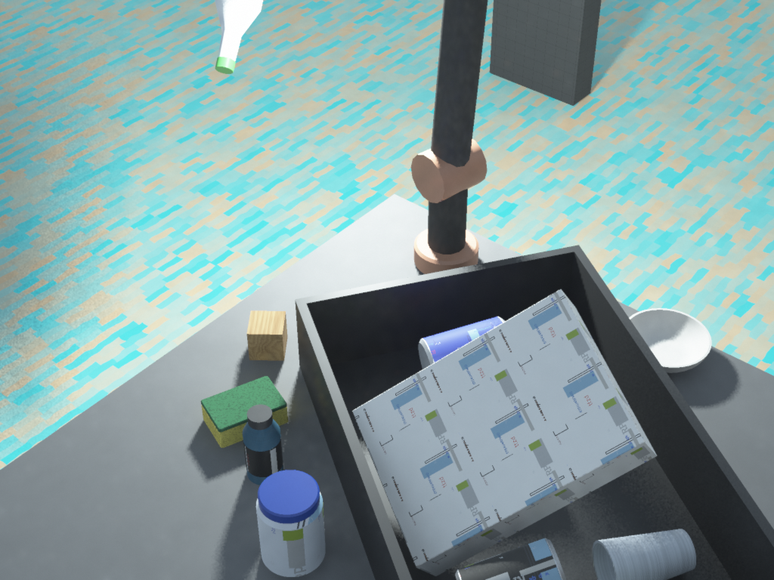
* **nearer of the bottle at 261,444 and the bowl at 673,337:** The bottle
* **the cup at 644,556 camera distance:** 1.36 m
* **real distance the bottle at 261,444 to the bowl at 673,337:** 0.61 m
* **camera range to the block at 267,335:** 1.66 m
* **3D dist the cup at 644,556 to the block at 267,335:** 0.59 m
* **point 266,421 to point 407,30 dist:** 2.42 m
